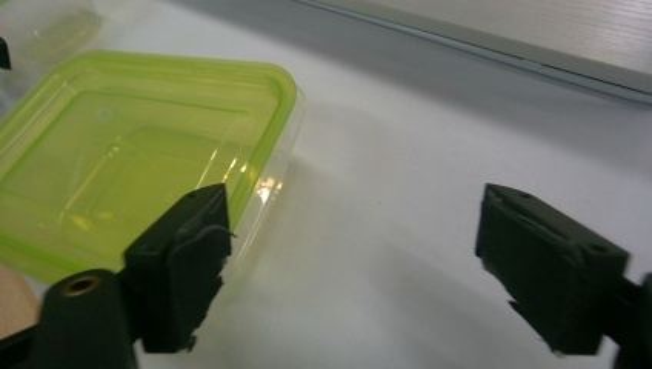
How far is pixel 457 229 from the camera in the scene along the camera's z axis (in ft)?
0.481

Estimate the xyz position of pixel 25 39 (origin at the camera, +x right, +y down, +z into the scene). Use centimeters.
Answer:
(-27.8, -13.4, 30.9)

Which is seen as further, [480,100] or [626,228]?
[480,100]

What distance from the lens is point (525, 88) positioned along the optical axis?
0.176 metres

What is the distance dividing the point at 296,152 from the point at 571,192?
5.18 inches

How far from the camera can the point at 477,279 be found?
135 millimetres

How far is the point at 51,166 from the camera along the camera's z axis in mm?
208

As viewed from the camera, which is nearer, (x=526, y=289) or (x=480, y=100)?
(x=526, y=289)

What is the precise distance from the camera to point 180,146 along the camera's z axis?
0.646ft

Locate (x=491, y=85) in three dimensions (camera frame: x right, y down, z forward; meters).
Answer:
(0.090, -0.054, 0.181)

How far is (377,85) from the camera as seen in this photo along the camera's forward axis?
19.7 cm

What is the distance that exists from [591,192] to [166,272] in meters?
0.166

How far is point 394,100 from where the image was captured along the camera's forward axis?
18.9 centimetres

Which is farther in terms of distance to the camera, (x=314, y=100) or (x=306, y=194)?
(x=314, y=100)

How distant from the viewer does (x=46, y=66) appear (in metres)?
0.280

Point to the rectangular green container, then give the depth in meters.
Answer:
[131,162], 0.200 meters

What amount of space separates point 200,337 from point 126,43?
250 mm
